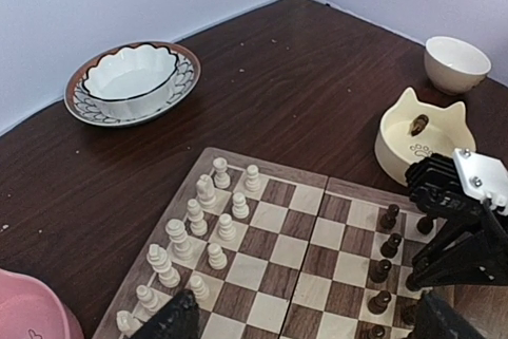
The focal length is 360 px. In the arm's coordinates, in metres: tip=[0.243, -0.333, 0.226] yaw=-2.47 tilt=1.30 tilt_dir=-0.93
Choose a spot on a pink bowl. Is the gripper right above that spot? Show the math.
Pink bowl: at (24, 322)
Going straight down, the gripper lands: below the picture
Error right in the picture ≈ -0.246 m
Error up in the picture ≈ 0.017 m
Picture right, in the arm's axes = (cos(yaw), sin(yaw)) = (cos(-2.47), sin(-2.47)) = (-0.783, -0.622)
Picture up, in the arm's axes = (-sin(yaw), cos(yaw)) = (0.622, -0.783)
Move = error right * picture right + error up * picture up = -0.246 * (-0.783, -0.622) + 0.017 * (0.622, -0.783) = (0.203, 0.140) m
Target = tip + move = (0.243, -0.333) + (0.203, 0.140) = (0.446, -0.193) m
Distance to move = sqrt(0.203^2 + 0.140^2) = 0.247 m
Lined up (within 0.02 m)? 0.247 >= 0.02, so no
